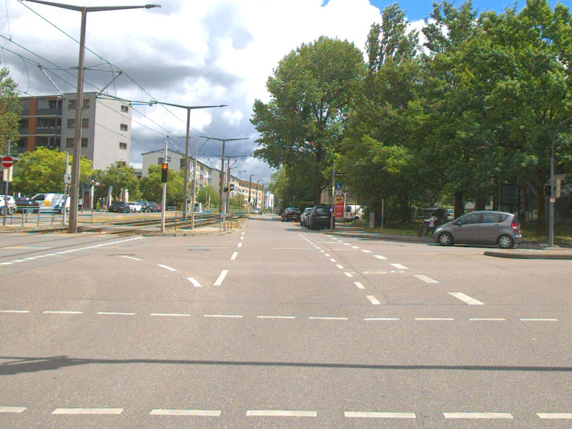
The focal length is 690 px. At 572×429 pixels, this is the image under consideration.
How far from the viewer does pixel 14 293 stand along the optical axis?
11.1 meters

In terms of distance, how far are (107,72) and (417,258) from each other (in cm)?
1800

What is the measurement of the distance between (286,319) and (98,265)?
843cm

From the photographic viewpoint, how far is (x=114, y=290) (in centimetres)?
1154

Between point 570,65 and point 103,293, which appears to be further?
point 570,65

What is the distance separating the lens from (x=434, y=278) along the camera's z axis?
1397 cm

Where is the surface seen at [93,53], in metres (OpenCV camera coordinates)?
(-7.35, -5.87, 26.75)

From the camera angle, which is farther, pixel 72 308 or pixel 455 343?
pixel 72 308

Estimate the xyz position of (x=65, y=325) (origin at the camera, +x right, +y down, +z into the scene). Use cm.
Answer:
(-257, 124, 827)

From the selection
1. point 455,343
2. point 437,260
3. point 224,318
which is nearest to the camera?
point 455,343

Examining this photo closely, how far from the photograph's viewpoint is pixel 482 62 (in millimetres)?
35116

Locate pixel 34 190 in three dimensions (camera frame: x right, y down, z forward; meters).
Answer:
(-24.40, -2.21, 68.73)

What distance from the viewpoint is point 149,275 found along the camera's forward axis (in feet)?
46.1

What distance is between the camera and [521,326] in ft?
27.5

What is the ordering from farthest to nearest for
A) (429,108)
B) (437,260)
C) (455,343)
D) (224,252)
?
1. (429,108)
2. (224,252)
3. (437,260)
4. (455,343)

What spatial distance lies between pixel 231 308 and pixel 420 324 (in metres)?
2.72

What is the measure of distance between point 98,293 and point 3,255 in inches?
348

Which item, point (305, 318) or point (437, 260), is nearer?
point (305, 318)

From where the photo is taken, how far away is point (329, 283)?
13050mm

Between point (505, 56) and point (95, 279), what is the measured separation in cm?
2697

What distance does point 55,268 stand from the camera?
15451 millimetres

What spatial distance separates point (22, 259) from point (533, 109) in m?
25.6

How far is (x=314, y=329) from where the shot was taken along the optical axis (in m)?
8.21
